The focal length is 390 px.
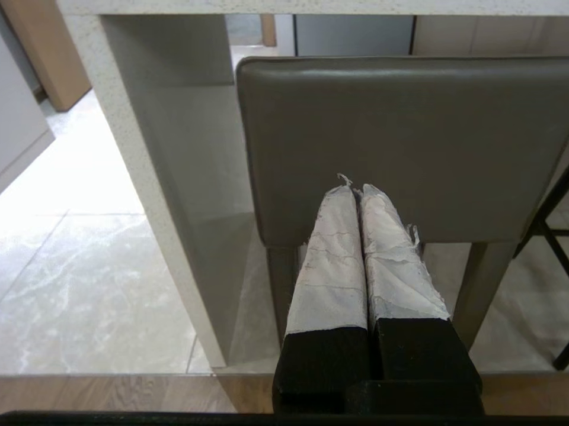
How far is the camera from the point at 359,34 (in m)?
2.030

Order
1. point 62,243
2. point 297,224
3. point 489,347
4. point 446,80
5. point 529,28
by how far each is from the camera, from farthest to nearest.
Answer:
point 529,28, point 62,243, point 489,347, point 297,224, point 446,80

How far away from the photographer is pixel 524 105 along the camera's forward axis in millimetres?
389

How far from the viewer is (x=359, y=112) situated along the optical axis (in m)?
0.408

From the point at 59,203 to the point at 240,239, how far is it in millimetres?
828

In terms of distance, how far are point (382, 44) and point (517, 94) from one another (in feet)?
6.138

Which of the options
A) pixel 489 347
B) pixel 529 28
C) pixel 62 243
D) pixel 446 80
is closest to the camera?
pixel 446 80

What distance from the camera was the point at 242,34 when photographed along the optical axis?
9.479 feet

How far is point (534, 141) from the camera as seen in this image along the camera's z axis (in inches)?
16.38

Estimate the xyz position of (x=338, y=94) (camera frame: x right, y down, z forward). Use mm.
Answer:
(57, -122, 397)

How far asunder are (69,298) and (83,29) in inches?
37.57

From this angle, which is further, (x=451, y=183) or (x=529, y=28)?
(x=529, y=28)

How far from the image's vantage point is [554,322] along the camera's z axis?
98.6 centimetres

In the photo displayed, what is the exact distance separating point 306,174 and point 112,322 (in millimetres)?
886

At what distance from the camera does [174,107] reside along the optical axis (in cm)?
65.0

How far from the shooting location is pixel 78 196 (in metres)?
1.551

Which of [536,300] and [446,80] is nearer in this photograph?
[446,80]

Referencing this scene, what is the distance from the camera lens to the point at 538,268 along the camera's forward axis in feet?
3.693

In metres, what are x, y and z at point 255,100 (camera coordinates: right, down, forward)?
(-0.029, -0.117, 0.406)

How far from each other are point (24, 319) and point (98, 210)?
45.9cm

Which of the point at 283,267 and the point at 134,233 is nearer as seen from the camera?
the point at 283,267

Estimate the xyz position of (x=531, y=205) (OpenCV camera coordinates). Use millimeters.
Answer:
(326, -11, 480)

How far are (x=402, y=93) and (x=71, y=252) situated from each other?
1.271 m
